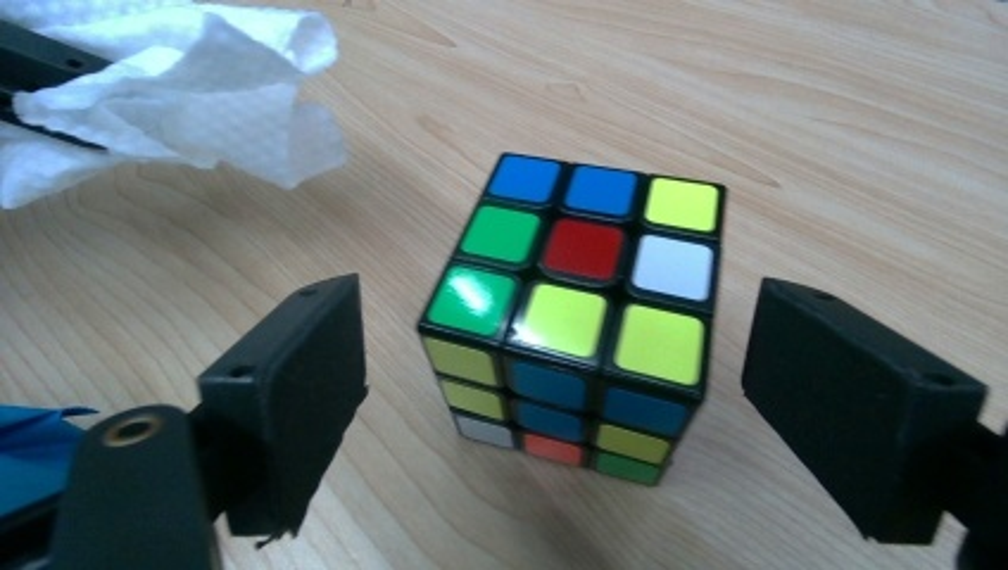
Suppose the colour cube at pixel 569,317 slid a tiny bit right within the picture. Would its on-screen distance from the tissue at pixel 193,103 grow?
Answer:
Yes.
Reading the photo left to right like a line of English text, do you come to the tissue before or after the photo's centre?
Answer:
Before.
